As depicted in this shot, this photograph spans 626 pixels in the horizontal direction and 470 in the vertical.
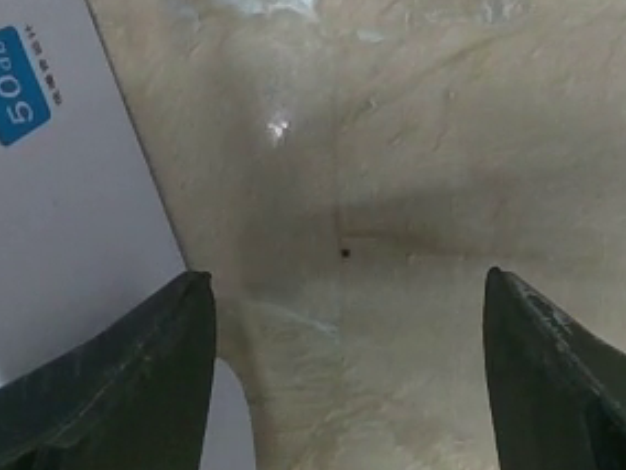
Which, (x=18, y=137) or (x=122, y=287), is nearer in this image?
(x=18, y=137)

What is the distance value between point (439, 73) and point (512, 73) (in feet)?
0.040

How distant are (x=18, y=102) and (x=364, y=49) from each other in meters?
0.057

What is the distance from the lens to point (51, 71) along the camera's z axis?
138 millimetres

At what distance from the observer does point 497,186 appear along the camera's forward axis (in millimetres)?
154

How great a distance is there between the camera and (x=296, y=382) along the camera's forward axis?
0.182 metres

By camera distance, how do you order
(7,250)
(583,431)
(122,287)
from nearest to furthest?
(583,431)
(7,250)
(122,287)

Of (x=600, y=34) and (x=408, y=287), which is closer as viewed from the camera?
(x=600, y=34)

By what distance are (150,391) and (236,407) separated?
79mm

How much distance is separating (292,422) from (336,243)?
0.145ft

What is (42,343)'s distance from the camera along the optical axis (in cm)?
12.5

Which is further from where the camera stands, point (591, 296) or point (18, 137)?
point (591, 296)

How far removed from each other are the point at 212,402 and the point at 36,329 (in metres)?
0.053

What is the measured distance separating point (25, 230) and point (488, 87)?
0.255ft

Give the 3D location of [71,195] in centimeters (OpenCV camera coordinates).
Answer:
(-3.8, -0.6, 13.7)

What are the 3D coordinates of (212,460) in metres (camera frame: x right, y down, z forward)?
(-0.019, 0.042, 0.168)

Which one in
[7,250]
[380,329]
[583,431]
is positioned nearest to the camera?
[583,431]

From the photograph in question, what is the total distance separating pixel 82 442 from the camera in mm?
81

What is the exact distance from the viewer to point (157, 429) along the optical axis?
0.359ft

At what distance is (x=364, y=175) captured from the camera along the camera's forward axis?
159 mm

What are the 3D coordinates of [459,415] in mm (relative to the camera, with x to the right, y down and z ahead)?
(30, 36, 176)

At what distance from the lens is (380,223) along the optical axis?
162 mm

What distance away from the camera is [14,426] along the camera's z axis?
8.3cm
